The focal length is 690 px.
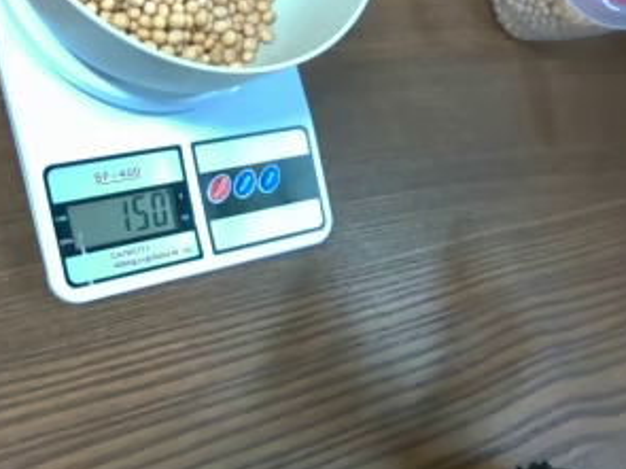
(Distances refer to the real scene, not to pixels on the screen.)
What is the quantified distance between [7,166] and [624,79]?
451 millimetres

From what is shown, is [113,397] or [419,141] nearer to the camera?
[113,397]

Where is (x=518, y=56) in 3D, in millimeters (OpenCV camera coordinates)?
(137, -120, 493)

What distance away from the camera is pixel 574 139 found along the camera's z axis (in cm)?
50.5

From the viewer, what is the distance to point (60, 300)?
0.970 feet

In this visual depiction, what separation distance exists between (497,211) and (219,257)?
203 mm

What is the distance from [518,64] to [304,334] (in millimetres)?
253

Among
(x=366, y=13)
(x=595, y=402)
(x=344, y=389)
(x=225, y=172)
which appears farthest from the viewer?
(x=595, y=402)

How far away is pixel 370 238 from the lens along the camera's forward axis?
1.308ft

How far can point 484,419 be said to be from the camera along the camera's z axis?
16.38 inches

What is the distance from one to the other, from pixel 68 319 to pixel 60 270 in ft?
0.087

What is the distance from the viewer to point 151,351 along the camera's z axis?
31.9 cm

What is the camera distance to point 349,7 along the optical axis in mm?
294

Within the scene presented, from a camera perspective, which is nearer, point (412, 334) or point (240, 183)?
point (240, 183)

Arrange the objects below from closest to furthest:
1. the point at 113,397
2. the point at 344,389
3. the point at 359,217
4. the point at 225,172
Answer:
1. the point at 113,397
2. the point at 225,172
3. the point at 344,389
4. the point at 359,217

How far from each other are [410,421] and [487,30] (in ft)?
0.865

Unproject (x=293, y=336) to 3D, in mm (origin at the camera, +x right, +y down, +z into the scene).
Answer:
(-11, 53, 360)

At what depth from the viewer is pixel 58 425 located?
11.44 inches

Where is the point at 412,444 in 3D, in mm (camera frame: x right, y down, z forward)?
(54, 116, 386)

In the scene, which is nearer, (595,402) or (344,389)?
(344,389)

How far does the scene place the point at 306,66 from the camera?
0.400 metres

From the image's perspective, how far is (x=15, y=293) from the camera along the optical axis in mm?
292

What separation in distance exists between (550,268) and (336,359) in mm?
176
